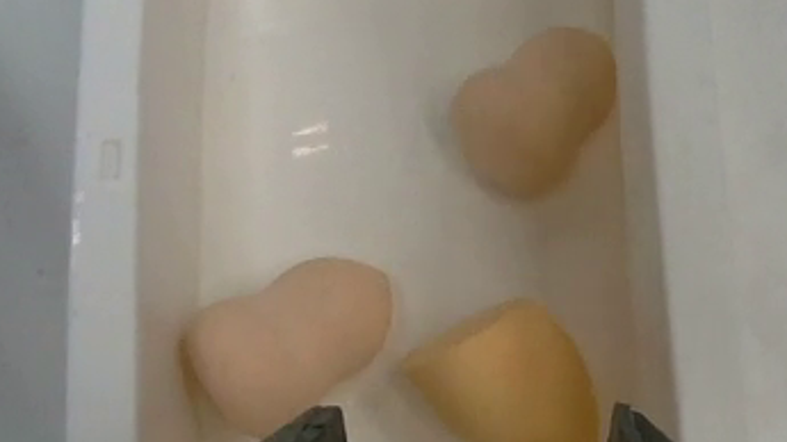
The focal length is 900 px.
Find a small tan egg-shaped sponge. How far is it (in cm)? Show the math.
Location: (507, 383)
Edge pixels: (453, 430), (580, 358)
Span in the image = sqrt((580 - 453)**2 + (430 - 358)**2) = 146 px
Physical span ~ 3.9 cm
Depth = focal length * physical span / span in the image = 900 * 3.9 / 146 = 24.0 cm
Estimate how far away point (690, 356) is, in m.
0.186
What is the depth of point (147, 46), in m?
0.212
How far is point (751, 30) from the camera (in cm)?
21.9
